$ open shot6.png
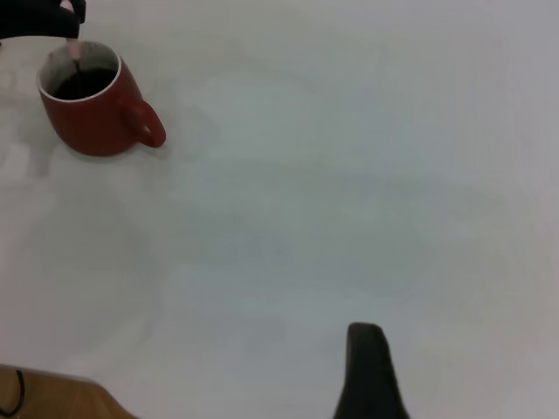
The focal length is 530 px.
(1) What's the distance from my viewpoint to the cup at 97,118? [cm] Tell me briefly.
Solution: Roughly 52.7 cm from the viewpoint.
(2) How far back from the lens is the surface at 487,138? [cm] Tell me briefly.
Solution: 59.3 cm.
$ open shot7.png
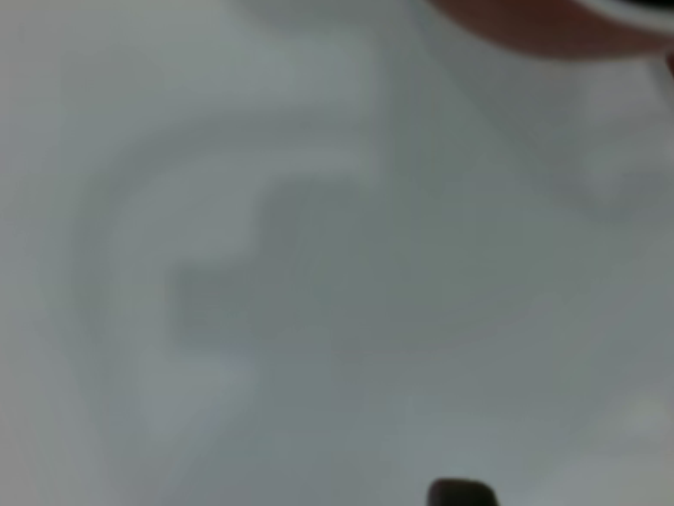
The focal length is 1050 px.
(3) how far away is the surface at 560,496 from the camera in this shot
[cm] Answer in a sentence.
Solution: The depth is 30.4 cm.
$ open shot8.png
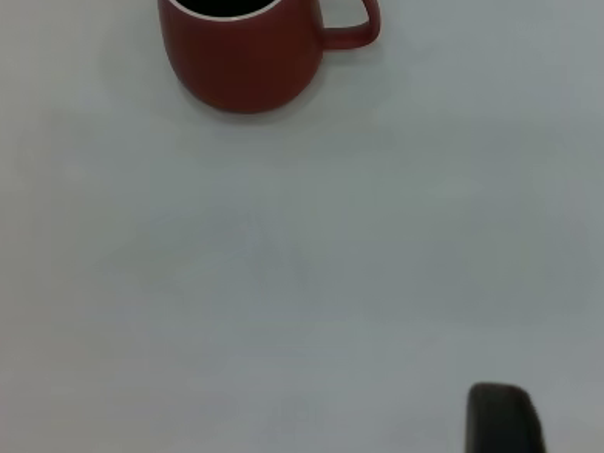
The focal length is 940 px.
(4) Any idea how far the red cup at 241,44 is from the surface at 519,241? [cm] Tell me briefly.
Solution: Somewhere around 19.0 cm.
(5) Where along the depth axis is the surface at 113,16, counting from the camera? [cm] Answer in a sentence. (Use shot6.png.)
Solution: It's roughly 68.6 cm from the lens.
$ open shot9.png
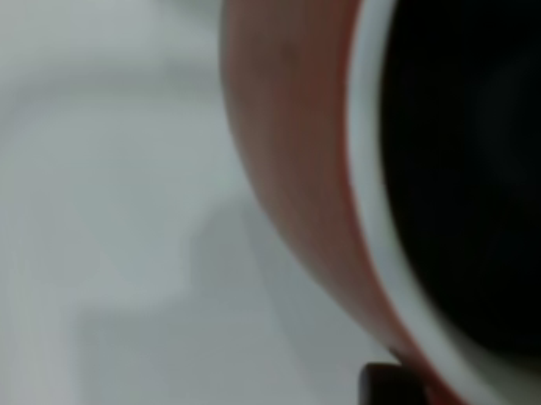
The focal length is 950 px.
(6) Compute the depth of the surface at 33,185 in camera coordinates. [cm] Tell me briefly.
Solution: Close to 19.1 cm.
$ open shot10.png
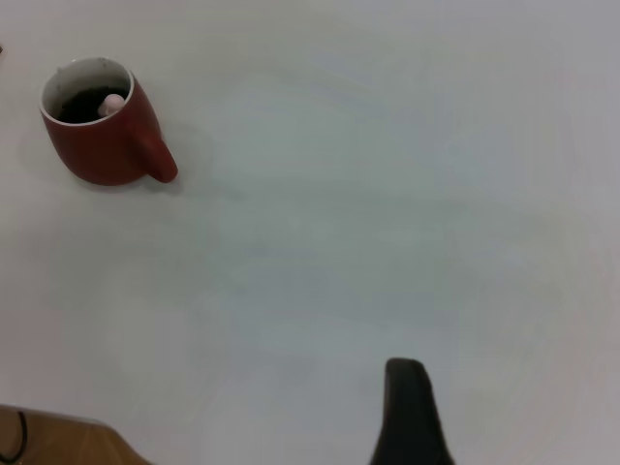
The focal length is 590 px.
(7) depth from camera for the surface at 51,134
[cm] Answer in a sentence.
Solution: I'd say 53.3 cm.
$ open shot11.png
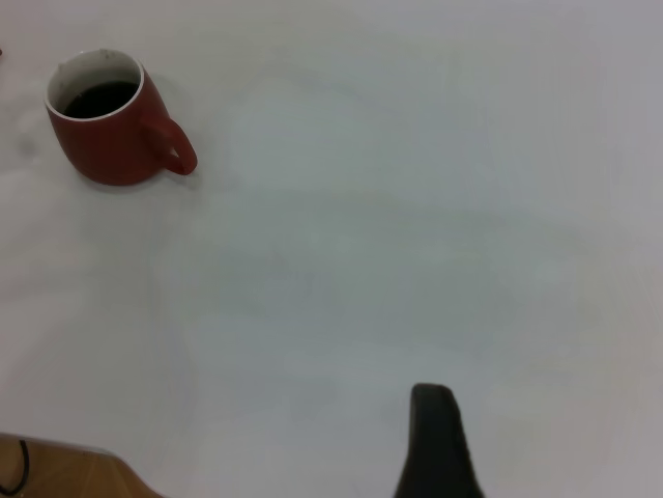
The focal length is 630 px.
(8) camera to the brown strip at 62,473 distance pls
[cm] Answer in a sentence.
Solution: The depth is 46.2 cm.
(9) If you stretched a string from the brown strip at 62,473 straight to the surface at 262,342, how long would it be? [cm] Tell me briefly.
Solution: Close to 17.1 cm.
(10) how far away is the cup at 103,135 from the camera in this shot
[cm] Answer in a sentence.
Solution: The depth is 51.9 cm.
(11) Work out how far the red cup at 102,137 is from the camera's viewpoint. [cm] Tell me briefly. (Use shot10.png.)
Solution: 52.9 cm from the camera.
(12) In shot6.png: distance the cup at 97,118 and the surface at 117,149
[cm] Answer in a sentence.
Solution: It comes to 5.4 cm.
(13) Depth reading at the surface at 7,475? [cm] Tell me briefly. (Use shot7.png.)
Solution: Somewhere near 28.4 cm.
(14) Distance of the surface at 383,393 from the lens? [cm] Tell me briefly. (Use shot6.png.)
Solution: 9.4 cm from the camera.
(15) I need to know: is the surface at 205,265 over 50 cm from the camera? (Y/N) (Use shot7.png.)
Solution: N.
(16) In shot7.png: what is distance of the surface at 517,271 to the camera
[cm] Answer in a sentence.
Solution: I'd estimate 28.8 cm.
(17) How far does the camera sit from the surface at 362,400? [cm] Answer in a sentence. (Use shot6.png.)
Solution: It's 9.3 cm away.
